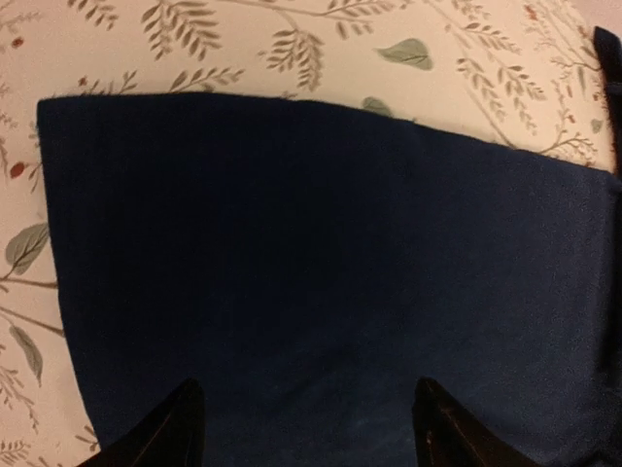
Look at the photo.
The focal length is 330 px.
[request] Need the closer of the flat navy cloth near (321, 264) and the spot at (520, 122) to the camera.
[reply] the flat navy cloth near (321, 264)
[request] What's the distance from my viewpoint to the spot at (453, 407)? Use cm.
[reply] 7 centimetres
[request] So how far away from us is the spot at (231, 120) in this picture? Use cm.
[reply] 12 centimetres
[request] Judge whether the spot at (582, 155) lies more than 9 centimetres away from the camera.
[reply] yes
